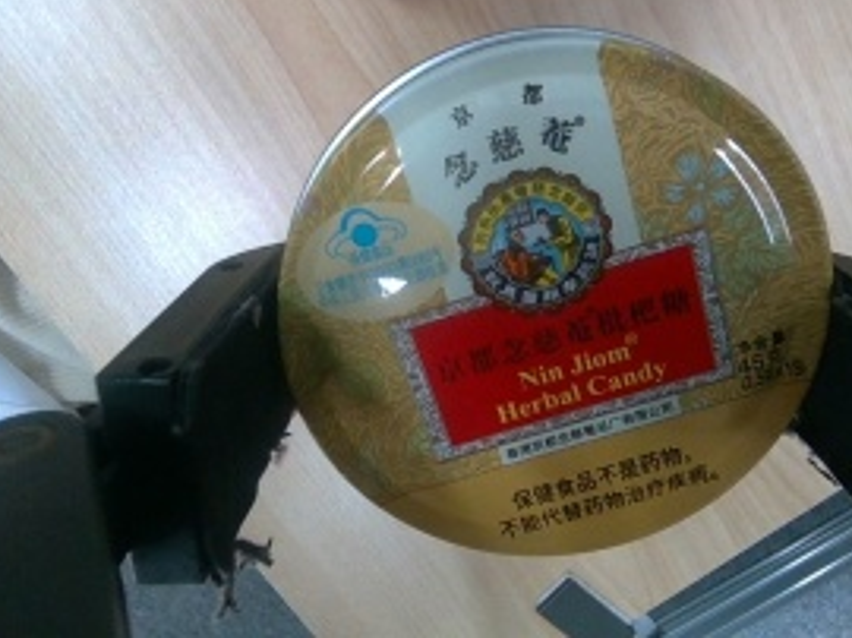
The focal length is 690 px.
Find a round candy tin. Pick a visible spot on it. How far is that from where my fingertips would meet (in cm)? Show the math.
Where the fingertips would meet: pixel (525, 311), depth ~ 11.2 cm
Round candy tin: pixel (553, 285), depth ~ 8.1 cm
Forward = object depth - fingertip depth = 8.1 - 11.2 = -3.1 cm
Right of the fingertips ~ 0.1 cm
Down from the fingertips ~ -0.5 cm
Distance = sqrt(forward**2 + right**2 + down**2) = sqrt((-3.1)**2 + 0.1**2 + (-0.5)**2) = 3.1 cm
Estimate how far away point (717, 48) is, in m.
0.26
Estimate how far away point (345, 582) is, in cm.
28.4
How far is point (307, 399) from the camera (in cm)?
8.6
